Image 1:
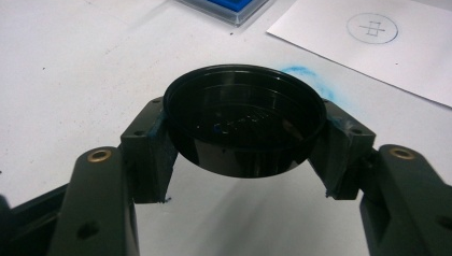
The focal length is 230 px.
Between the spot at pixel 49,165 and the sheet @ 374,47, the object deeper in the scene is the sheet @ 374,47.
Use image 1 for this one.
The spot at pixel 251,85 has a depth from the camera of 4.4 in.
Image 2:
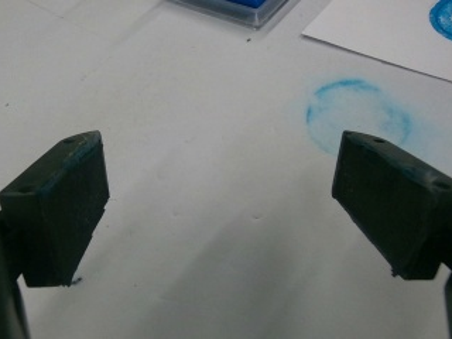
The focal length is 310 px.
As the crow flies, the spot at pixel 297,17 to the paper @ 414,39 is 2.6 in.
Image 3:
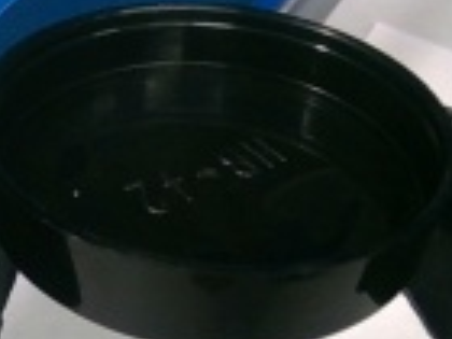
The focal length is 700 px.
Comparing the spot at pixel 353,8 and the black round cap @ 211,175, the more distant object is the spot at pixel 353,8.
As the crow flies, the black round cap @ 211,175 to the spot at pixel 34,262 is 1.2 in.
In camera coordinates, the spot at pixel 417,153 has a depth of 3.9 in.
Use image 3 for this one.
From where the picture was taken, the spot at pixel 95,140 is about 4.2 in away.
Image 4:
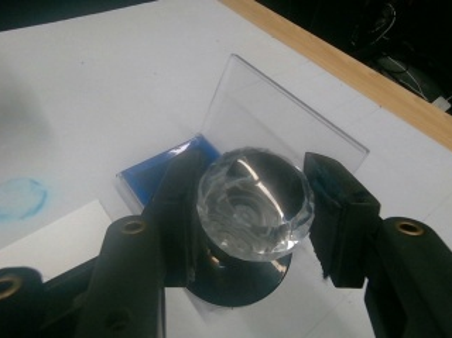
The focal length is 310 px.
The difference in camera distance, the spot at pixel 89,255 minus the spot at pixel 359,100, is -6.0 in.
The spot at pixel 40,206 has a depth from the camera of 10.0 in.
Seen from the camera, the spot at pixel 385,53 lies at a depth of 70.8 in.
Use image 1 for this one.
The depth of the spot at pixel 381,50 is 7.2 in.
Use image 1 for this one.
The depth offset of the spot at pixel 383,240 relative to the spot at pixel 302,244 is -2.3 in.
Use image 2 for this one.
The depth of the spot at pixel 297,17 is 7.8 in.
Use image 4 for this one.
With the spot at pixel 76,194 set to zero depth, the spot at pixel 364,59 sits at 58.4 in.
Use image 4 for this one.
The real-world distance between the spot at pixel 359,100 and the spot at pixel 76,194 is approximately 13.2 in.
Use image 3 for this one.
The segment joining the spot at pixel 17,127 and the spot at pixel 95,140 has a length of 0.5 in.
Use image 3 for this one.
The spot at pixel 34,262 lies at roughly 3.2 in from the camera.
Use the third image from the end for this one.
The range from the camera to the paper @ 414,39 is 6.8 in.
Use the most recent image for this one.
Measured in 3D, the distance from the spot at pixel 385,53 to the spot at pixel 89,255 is 79.7 in.
